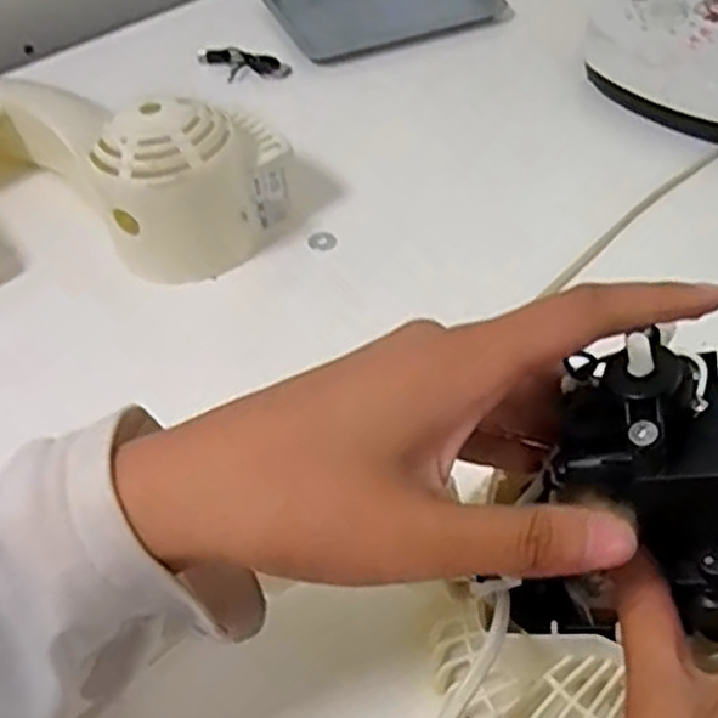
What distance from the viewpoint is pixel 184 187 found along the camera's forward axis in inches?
17.58

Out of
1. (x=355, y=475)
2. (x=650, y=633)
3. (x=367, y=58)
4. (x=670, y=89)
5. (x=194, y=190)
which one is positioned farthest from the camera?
(x=367, y=58)

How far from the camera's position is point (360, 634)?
0.33 m

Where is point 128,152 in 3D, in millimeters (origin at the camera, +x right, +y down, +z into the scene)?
(-114, -103, 447)

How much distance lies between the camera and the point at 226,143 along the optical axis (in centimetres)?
46.6

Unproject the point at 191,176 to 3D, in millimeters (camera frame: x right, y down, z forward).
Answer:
(-84, -92, 450)

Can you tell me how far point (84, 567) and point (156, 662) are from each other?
139 millimetres

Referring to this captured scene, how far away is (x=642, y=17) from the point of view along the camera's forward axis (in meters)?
0.56

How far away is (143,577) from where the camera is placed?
0.21 m

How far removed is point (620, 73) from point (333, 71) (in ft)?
0.67

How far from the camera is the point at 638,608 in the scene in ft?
0.73

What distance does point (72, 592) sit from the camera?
0.21m

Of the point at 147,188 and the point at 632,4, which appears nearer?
the point at 147,188

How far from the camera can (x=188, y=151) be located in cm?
45.1

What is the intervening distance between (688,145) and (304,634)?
430 mm

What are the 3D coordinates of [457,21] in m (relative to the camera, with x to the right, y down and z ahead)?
(0.078, -0.261, 0.672)

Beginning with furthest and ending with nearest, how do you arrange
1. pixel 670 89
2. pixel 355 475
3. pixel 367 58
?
pixel 367 58 → pixel 670 89 → pixel 355 475

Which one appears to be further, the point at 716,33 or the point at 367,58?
the point at 367,58

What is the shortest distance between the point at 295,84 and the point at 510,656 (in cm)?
46.8

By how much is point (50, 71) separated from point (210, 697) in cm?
53.8

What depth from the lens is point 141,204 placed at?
45.3 centimetres

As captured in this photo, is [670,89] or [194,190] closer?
[194,190]

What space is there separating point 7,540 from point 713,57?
0.49 m
